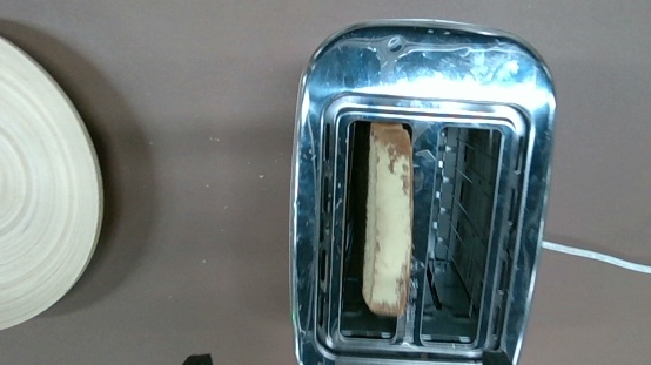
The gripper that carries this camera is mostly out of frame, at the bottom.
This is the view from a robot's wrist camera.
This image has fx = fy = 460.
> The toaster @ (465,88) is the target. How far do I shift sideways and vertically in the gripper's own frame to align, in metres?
right: 0.060 metres, up: 0.108 metres
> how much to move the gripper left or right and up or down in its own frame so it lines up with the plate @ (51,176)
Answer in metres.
left: 0.295 metres, up: 0.047 metres
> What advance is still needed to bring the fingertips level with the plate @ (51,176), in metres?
~0.270 metres
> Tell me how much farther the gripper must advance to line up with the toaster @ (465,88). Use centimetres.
~10.1 centimetres
